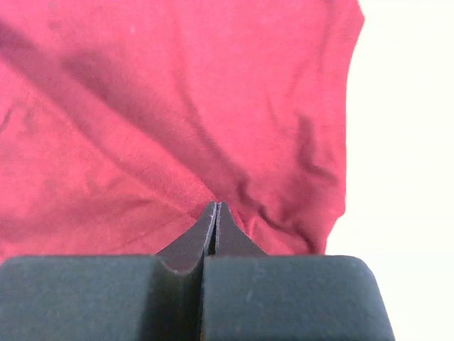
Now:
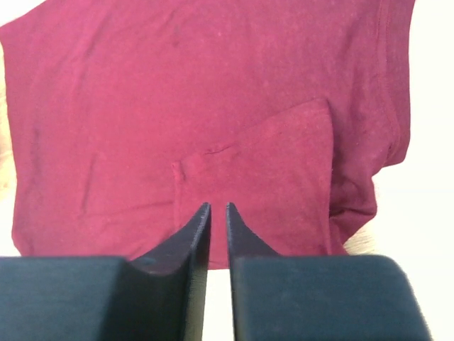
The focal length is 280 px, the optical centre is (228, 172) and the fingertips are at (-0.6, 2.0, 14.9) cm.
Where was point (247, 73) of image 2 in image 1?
[176, 93]
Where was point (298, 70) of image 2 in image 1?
[241, 102]
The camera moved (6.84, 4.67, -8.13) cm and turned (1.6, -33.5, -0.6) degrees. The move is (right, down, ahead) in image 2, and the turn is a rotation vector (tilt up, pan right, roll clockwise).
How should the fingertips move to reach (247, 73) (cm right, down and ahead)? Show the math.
Same point in image 1: (176, 93)
Lens distortion: small
With the camera's turn undone = (176, 93) rotated by (-1.6, 33.5, 0.6) degrees = (347, 97)
Disparity in x = 347 - 247 = 100 px
Pixels from centre = 347 - 228 = 119 px
Depth = (focal length · move right - pixels from centre · move ahead) / disparity = (280 · 6.84 - 119 · (-8.13)) / 100 = (1915.2 - (-967.47)) / 100 = 2882.67 / 100 = 28.8 cm
Right of the camera = (x - centre x) · depth / focal length = (247 - 228) · 28.8 / 280 = 2.0 cm
Down from the camera = (y - centre y) · depth / focal length = (73 - 172) · 28.8 / 280 = -10.2 cm
Offset = (right, down, depth) - fingertips = (2.0, -10.2, 28.8) - (-0.6, 2.0, 14.9) = (2.6, -12.2, 13.9) cm
If I closed now, would that point be between the fingertips? no
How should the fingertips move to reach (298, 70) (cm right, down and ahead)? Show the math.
Same point in image 1: (241, 102)
Lens distortion: small
With the camera's turn undone = (241, 102) rotated by (-1.6, 33.5, 0.6) degrees = (433, 96)
Disparity in x = 433 - 298 = 135 px
Pixels from centre = 433 - 228 = 205 px
Depth = (focal length · move right - pixels from centre · move ahead) / disparity = (280 · 6.84 - 205 · (-8.13)) / 135 = (1915.2 - (-1666.65)) / 135 = 3581.85 / 135 = 26.5 cm
Right of the camera = (x - centre x) · depth / focal length = (298 - 228) · 26.5 / 280 = 6.6 cm
Down from the camera = (y - centre y) · depth / focal length = (70 - 172) · 26.5 / 280 = -9.7 cm
Offset = (right, down, depth) - fingertips = (6.6, -9.7, 26.5) - (-0.6, 2.0, 14.9) = (7.2, -11.7, 11.6) cm
If I closed now, would that point be between the fingertips? no
